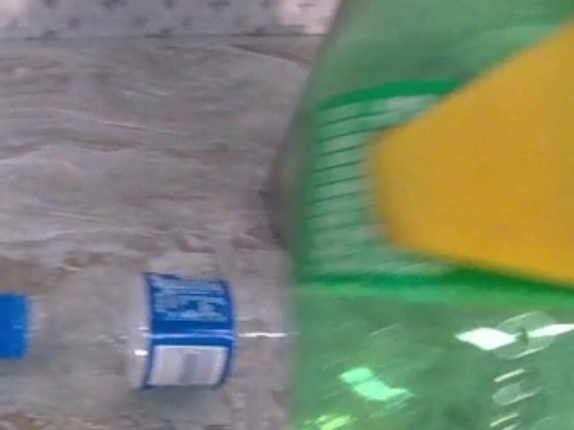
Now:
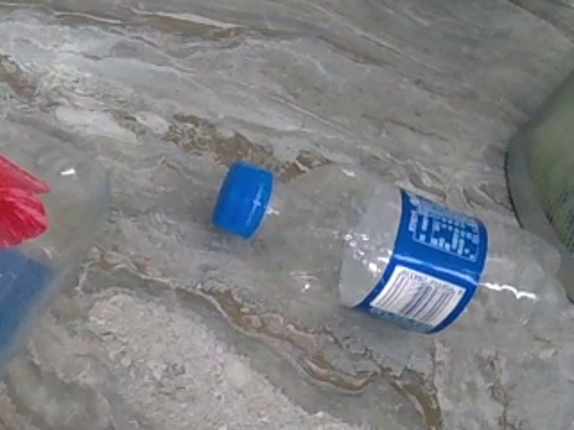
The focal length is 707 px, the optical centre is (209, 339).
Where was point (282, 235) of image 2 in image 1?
[59, 342]
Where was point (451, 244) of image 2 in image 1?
[200, 312]
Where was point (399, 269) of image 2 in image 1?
[161, 348]
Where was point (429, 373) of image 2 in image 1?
[230, 422]
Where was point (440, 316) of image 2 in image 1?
[214, 375]
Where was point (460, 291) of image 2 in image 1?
[221, 350]
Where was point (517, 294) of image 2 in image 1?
[274, 336]
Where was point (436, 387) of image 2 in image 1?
out of view
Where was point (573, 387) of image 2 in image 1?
hidden
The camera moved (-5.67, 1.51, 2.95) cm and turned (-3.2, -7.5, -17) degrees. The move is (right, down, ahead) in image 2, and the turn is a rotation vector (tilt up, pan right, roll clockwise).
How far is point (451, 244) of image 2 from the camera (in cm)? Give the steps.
Same point in image 1: (200, 312)
Lens distortion: small
With the camera's turn undone = (200, 312) rotated by (3.2, 7.5, 17) degrees = (306, 285)
Parallax in x = 306 − 451 = -145 px
Pixels from centre = 306 − 209 = 97 px
Depth = (focal length × move right − pixels from centre × move ahead) / parallax = (707 × (-5.67) − 97 × 2.95) / (-145) = (-4008.69 − 286.15) / (-145) = -4294.84 / (-145) = 29.6 cm
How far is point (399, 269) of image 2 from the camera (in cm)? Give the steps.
Same point in image 1: (161, 348)
Lens distortion: small
With the camera's turn undone = (161, 348) rotated by (3.2, 7.5, 17) degrees = (258, 308)
Parallax in x = 258 − 399 = -141 px
Pixels from centre = 258 − 209 = 49 px
Depth = (focal length × move right − pixels from centre × move ahead) / parallax = (707 × (-5.67) − 49 × 2.95) / (-141) = (-4008.69 − 144.55) / (-141) = -4153.24 / (-141) = 29.5 cm
